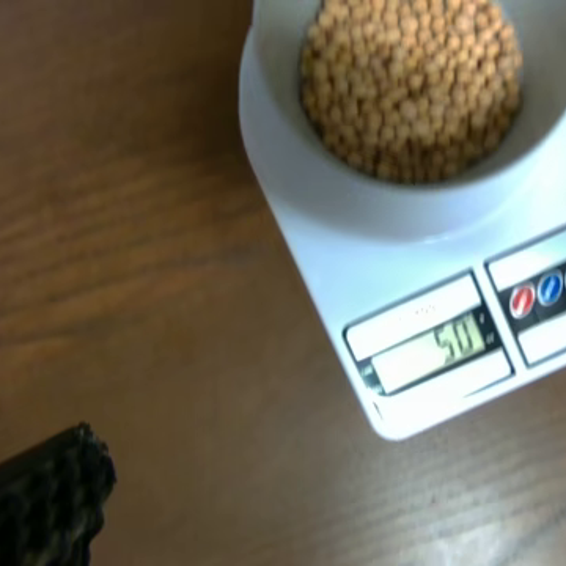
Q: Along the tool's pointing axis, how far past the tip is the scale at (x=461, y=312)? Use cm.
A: ~14 centimetres
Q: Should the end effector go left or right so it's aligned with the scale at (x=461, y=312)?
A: Right
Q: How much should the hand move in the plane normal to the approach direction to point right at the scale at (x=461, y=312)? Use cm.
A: Right: 5 centimetres / down: 5 centimetres
